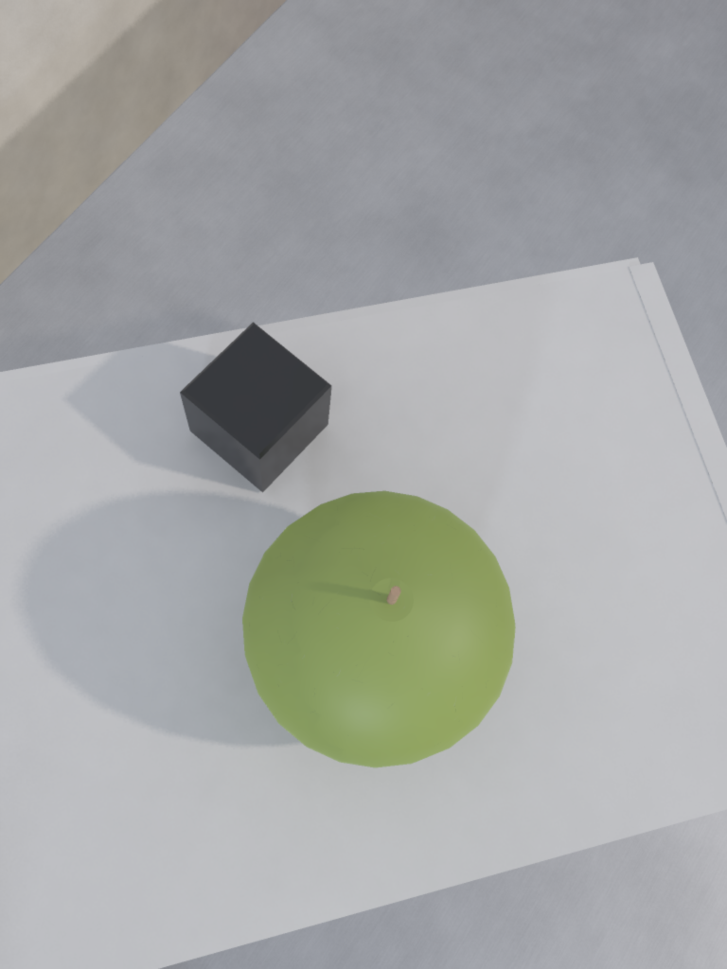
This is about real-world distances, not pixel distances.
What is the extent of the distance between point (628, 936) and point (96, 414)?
341 millimetres

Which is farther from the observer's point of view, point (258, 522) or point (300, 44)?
point (300, 44)

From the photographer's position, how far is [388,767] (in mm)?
292

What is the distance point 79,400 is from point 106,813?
0.457ft

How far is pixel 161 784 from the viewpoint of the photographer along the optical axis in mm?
285

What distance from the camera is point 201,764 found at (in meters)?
0.288

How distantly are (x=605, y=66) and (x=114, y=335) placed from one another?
368mm

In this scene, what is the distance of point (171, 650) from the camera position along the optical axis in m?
0.299

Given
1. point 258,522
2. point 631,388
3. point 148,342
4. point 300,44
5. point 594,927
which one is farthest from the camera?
point 300,44

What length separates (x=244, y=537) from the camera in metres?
0.313

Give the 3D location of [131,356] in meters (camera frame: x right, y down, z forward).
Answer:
(-0.084, -0.046, 0.333)

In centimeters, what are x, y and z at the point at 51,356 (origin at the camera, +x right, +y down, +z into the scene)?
(-17.3, -7.1, 51.0)

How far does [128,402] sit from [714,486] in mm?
212

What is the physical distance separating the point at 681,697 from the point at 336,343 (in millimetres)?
173

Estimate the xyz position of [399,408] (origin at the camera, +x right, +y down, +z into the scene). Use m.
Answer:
(0.013, -0.028, 0.334)

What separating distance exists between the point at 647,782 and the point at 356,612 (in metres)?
0.129

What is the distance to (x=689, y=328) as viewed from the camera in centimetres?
54.7

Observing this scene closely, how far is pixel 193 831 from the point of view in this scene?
0.281 meters

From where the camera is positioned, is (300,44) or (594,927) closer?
(594,927)

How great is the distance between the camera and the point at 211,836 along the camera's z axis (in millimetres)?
281

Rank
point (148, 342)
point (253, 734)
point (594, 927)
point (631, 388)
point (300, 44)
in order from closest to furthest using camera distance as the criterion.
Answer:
1. point (253, 734)
2. point (631, 388)
3. point (594, 927)
4. point (148, 342)
5. point (300, 44)

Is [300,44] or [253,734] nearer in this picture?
[253,734]

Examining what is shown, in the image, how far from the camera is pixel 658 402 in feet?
1.123
